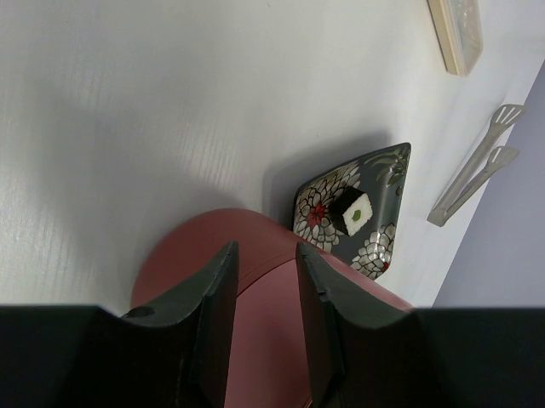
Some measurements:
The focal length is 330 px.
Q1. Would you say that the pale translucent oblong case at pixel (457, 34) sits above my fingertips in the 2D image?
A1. Yes.

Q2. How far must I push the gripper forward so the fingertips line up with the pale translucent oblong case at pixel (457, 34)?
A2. Ignoring sideways offset, the pale translucent oblong case at pixel (457, 34) is ahead of the fingertips along the tool axis by 31.5 cm.

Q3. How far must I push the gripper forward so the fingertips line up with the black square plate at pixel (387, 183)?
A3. Ignoring sideways offset, the black square plate at pixel (387, 183) is ahead of the fingertips along the tool axis by 20.2 cm.

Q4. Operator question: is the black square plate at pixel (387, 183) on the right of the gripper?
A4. yes

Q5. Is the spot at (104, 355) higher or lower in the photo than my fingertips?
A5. In the photo, the spot at (104, 355) appears lower than the fingertips.

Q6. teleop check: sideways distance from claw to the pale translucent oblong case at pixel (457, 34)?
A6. The side-to-side move that centers the gripper on the pale translucent oblong case at pixel (457, 34) is 21.1 cm right.

